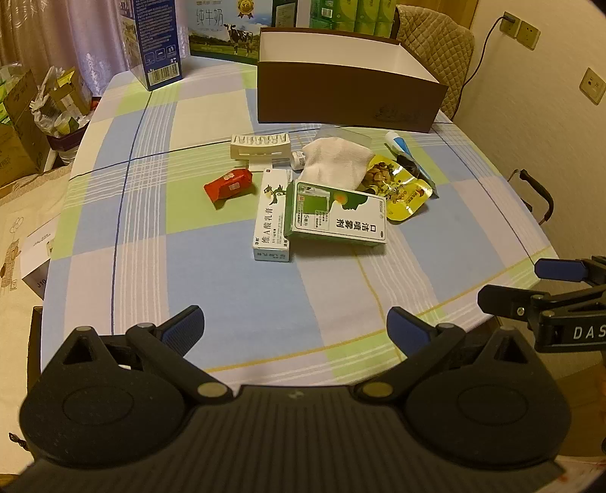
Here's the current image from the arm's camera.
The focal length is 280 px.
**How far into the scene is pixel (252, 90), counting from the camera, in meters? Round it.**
0.53 meters

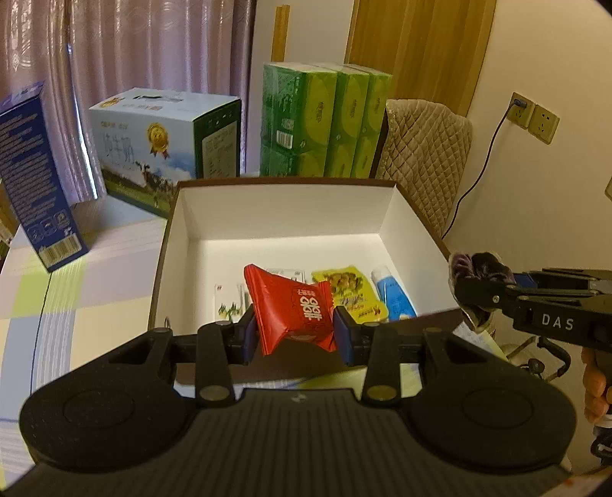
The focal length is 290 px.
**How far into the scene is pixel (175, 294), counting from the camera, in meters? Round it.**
0.31 meters

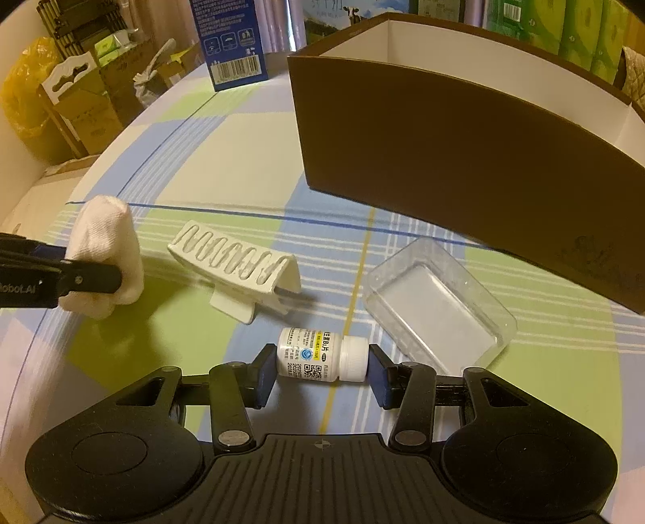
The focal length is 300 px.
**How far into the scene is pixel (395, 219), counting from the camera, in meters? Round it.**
0.23 meters

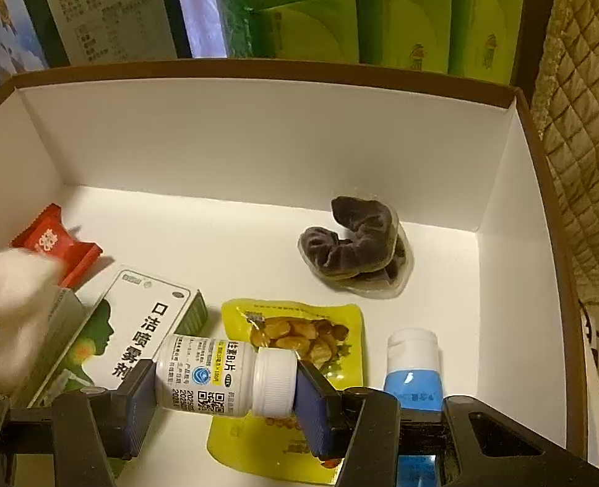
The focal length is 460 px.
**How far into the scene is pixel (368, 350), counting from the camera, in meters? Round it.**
0.26 meters

